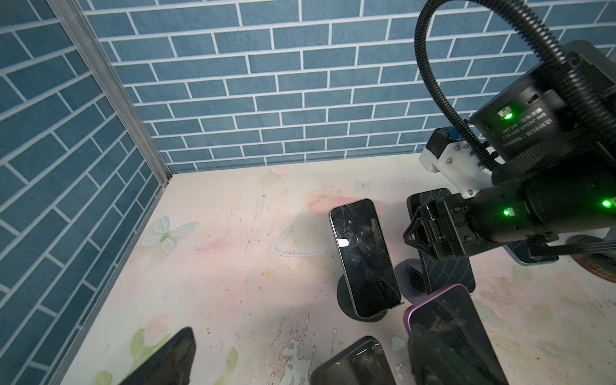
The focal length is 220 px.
Q1. How far does the purple-edged phone at <433, 313> lie from the point of view of this shot? Use a full sentence.
A1. From the lens, the purple-edged phone at <433, 313> is about 20.1 centimeters away.

Q2. How much more distant than the glossy phone at <362, 263> is the surface at <42, 138>? Use a full sentence.
A2. The additional distance from the camera to the surface at <42, 138>, beyond the glossy phone at <362, 263>, is 6.2 centimeters.

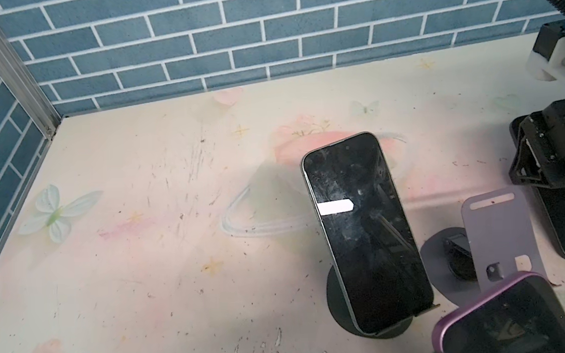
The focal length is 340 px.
Q3. How far does the empty purple phone stand at <501, 229> lie from the point of view of this shot? Use a full sentence.
A3. From the lens, the empty purple phone stand at <501, 229> is about 30.6 centimeters away.

Q4. How much more distant than the surface at <525, 343> is the surface at <459, 130>? Use a full sentence.
A4. The additional distance from the camera to the surface at <459, 130>, beyond the surface at <525, 343>, is 30.2 centimeters.

